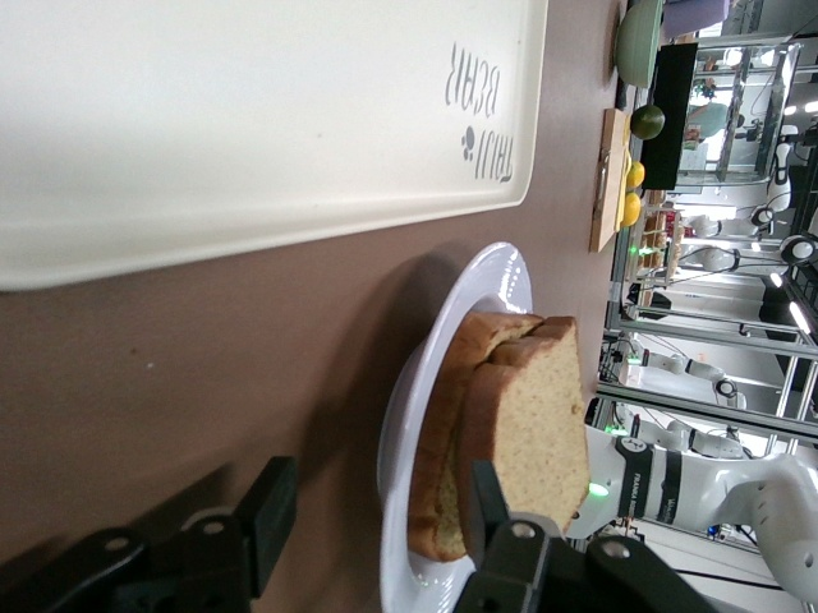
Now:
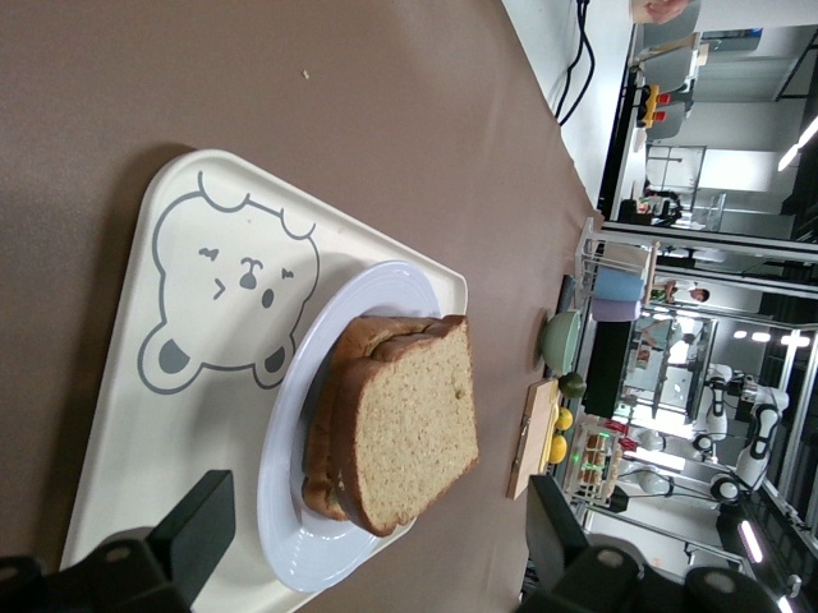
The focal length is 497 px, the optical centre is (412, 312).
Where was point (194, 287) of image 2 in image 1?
out of view
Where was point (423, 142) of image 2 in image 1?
out of view
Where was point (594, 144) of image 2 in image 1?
out of view
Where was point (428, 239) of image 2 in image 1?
out of view
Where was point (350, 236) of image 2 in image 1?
out of view
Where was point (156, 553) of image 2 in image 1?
on the gripper
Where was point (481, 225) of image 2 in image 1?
out of view
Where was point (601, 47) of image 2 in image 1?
out of view
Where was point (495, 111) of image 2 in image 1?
out of view
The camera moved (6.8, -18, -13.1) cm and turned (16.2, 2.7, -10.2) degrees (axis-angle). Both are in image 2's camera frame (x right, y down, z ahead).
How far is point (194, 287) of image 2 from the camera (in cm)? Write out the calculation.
Match in image 1: out of view, so can't triangulate
Estimated depth ≈ 22.7 cm
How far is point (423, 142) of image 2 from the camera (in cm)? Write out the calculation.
Match in image 1: out of view, so can't triangulate
Estimated depth ≈ 40.4 cm
